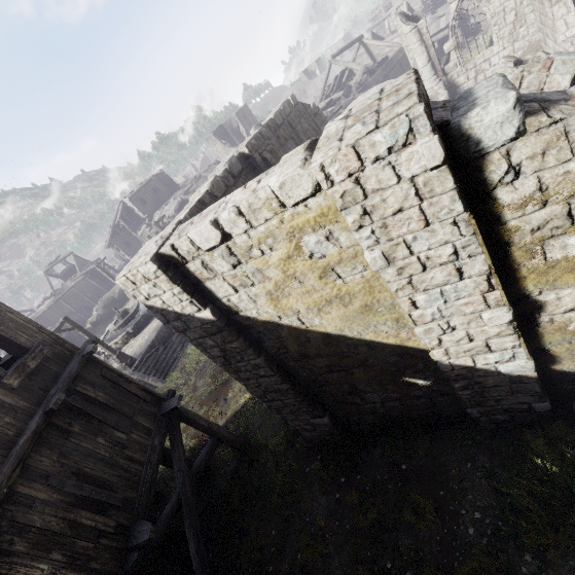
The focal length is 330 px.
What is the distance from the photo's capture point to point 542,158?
345 cm

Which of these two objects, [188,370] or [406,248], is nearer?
[406,248]

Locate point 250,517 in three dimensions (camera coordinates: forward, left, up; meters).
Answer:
(9.86, 1.12, -6.96)

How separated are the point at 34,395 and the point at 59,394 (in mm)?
490

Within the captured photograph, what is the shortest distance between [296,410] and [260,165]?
6843mm

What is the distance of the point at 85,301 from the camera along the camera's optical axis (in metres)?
48.8

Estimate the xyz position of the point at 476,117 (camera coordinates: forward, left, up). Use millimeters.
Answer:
(3309, -1918, 1718)

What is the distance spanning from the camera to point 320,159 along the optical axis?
3729 mm

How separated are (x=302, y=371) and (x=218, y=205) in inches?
163

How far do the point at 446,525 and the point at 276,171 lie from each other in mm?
7176

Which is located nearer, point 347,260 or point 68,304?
point 347,260

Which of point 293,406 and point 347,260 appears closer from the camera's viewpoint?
point 347,260

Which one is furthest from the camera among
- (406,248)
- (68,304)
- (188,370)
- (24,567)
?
(68,304)

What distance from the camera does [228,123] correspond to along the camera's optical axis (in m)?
54.0

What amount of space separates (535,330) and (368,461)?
5520 millimetres

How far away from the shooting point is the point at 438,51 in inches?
1378

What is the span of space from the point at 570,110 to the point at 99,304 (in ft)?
153

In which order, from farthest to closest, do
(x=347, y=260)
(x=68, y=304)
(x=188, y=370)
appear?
(x=68, y=304) → (x=188, y=370) → (x=347, y=260)

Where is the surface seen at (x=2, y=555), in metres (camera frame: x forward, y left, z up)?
(5.35, 4.57, -4.31)

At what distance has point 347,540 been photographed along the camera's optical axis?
7447 mm

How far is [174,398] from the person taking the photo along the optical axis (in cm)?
991

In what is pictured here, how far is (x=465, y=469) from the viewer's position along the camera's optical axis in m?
6.59

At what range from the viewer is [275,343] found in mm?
6995
